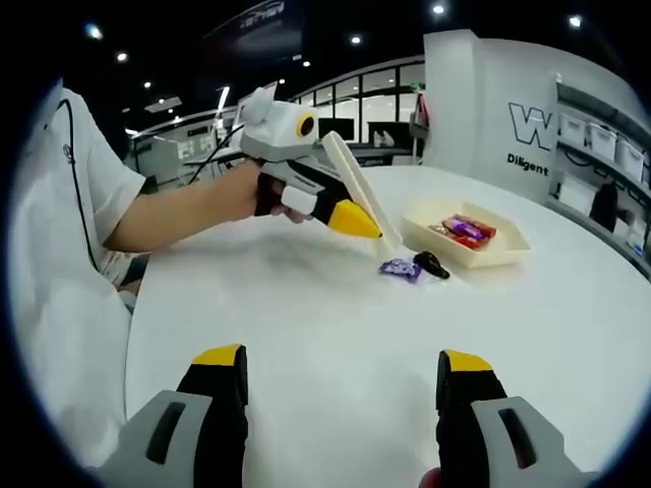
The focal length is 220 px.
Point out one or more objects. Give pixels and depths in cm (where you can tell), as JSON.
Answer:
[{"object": "tray", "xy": [509, 249]}, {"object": "purple candy", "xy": [399, 268], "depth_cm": 22.2}]

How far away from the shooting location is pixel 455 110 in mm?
1850

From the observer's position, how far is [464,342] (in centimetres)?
14.1

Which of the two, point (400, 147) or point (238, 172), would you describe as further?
point (400, 147)

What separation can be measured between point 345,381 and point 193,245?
306 millimetres

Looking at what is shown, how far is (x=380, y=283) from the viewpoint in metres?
0.214

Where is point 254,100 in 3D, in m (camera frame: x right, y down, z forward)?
(-0.081, -0.150, 0.161)

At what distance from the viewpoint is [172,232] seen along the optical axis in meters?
0.224

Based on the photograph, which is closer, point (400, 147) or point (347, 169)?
point (347, 169)

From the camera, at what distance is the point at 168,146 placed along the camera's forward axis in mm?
3576

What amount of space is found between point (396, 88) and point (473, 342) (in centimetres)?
448.8

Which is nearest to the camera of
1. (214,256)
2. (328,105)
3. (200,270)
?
(200,270)

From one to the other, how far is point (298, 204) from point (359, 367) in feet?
0.482

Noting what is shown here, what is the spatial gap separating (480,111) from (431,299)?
8.899 feet

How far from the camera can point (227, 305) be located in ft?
0.602

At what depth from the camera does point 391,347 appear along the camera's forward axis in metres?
0.147

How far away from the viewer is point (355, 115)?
4.107m

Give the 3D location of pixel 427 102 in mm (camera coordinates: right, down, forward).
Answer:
(1176, -1928, 2080)
